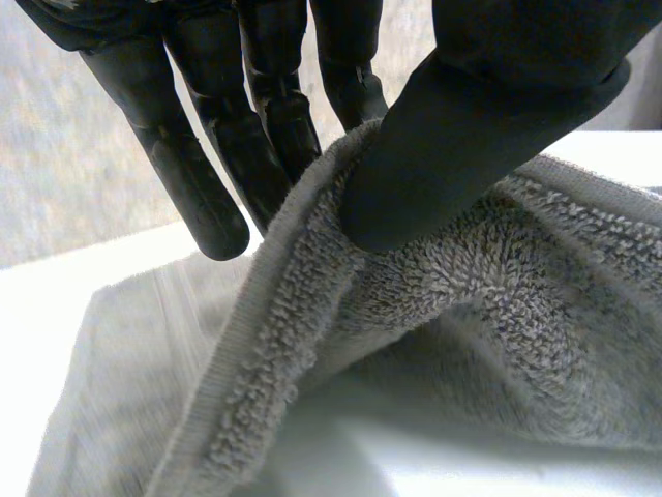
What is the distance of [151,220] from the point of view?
62.7cm

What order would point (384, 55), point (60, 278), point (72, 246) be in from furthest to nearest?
1. point (384, 55)
2. point (72, 246)
3. point (60, 278)

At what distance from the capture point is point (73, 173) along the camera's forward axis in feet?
1.86

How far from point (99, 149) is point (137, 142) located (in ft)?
0.17

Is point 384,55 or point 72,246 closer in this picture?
point 72,246

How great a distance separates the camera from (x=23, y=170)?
1.773ft

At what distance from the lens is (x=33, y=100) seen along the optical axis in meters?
0.53

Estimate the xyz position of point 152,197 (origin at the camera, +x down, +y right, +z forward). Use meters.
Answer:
(-0.084, -0.275, 0.619)

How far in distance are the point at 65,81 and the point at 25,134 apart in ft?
0.29

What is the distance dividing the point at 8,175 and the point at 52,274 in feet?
0.51

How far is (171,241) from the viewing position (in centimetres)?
55.6

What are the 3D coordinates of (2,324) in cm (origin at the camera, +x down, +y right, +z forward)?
(7.0, -31.6, 38.5)

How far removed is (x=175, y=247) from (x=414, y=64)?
21.81 inches

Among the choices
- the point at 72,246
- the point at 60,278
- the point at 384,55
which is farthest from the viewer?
the point at 384,55

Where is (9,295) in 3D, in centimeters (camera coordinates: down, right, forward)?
(4.9, -36.4, 45.5)

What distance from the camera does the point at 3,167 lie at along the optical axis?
0.53 m

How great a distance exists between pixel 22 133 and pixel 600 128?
1.22 metres

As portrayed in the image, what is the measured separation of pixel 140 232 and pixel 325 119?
360mm

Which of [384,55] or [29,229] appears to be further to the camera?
[384,55]

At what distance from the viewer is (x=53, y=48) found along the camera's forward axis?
52.2cm

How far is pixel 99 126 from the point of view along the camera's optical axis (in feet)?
1.86

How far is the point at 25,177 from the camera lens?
54.3 centimetres
